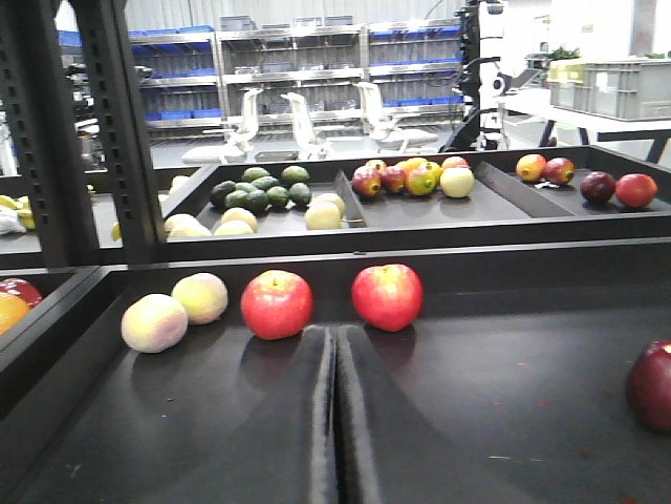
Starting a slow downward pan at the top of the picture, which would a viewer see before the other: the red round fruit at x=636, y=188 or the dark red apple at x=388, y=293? The red round fruit
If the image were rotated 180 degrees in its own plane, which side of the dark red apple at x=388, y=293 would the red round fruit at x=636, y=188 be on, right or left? Left
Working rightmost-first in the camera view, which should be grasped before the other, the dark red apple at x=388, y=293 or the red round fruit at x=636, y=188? The red round fruit
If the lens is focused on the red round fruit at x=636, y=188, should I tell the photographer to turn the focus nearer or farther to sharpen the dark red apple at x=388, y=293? Nearer
